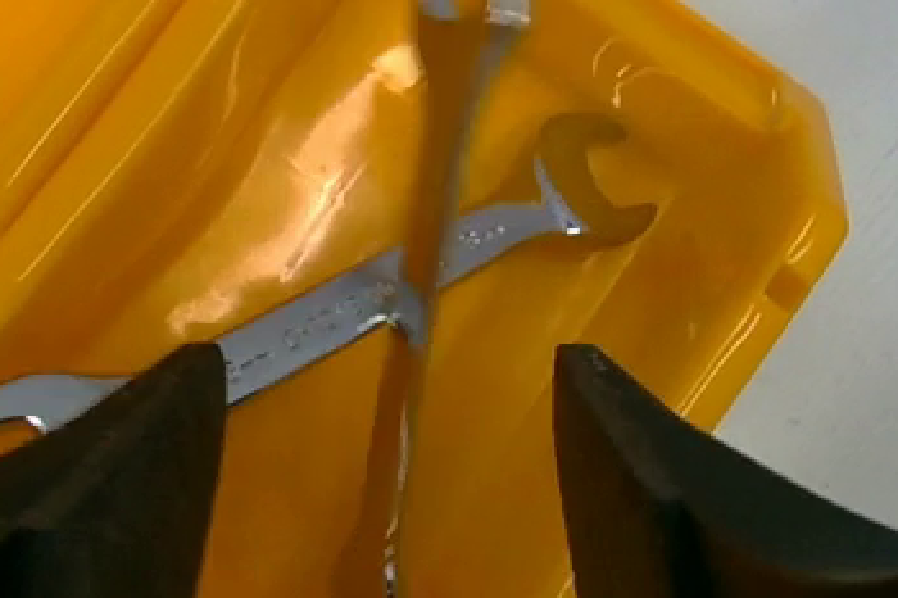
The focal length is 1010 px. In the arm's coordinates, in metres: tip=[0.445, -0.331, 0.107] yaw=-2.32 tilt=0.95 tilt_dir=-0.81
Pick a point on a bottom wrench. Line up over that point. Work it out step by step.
Bottom wrench: at (270, 358)
Where the gripper would land: (372, 348)
Offset right in the image: about -0.021 m
Offset up in the image: about 0.000 m
Image right, in the arm's axes = (cos(yaw), sin(yaw)) = (cos(-2.32), sin(-2.32)) = (-0.681, -0.732)
Image up, in the arm's axes = (-sin(yaw), cos(yaw)) = (0.732, -0.681)
Move = offset right * image right + offset up * image up = -0.021 * (-0.681, -0.732) + 0.000 * (0.732, -0.681) = (0.014, 0.015) m
Target = tip + move = (0.445, -0.331) + (0.014, 0.015) = (0.459, -0.316) m
Length of the move = sqrt(0.014^2 + 0.015^2) = 0.021 m
Already lined up (within 0.02 m)? 0.021 >= 0.02, so no
